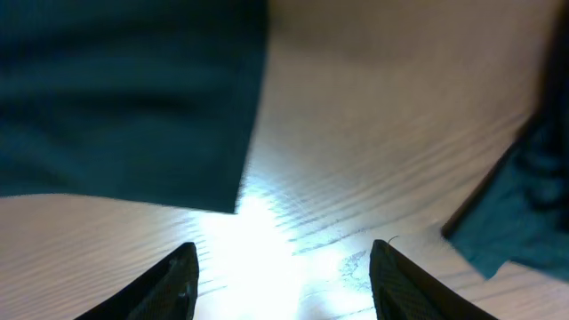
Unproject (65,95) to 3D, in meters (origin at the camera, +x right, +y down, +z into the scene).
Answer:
(-0.137, -0.040, 0.181)

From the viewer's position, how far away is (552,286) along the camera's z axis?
0.23 m

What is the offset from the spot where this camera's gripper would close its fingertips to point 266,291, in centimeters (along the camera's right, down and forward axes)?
(-1.2, 6.9, 13.2)

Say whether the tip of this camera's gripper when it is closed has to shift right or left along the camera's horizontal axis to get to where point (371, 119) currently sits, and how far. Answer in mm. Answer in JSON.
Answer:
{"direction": "right", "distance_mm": 60}

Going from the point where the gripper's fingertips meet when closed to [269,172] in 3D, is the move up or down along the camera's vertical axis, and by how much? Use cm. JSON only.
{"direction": "up", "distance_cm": 2.5}

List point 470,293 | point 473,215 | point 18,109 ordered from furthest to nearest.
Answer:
1. point 470,293
2. point 473,215
3. point 18,109

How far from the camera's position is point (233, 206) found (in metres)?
0.21

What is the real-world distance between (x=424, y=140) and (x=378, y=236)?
77 millimetres

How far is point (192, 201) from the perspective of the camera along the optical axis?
0.669 feet

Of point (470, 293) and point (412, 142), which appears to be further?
point (470, 293)

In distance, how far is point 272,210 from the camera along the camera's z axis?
20.8 cm

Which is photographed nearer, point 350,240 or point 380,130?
point 380,130

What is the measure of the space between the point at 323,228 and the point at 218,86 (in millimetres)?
125

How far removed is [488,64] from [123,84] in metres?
0.23

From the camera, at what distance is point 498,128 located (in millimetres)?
197

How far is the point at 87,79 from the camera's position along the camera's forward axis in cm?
17.9

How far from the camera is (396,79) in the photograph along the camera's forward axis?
0.19 metres

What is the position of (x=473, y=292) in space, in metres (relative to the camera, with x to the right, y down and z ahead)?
(0.157, 0.109, 0.234)

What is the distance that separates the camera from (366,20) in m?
0.18

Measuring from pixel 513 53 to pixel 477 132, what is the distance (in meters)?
0.05

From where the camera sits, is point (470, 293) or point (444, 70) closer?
point (444, 70)

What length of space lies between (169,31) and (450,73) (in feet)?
0.59

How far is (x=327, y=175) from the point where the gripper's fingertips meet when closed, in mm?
115

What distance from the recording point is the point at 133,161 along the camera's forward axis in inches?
7.61

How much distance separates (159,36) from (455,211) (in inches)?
9.30

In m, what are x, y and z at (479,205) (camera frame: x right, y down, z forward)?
(0.144, 0.034, 0.208)

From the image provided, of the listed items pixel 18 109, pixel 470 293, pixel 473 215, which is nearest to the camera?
pixel 18 109
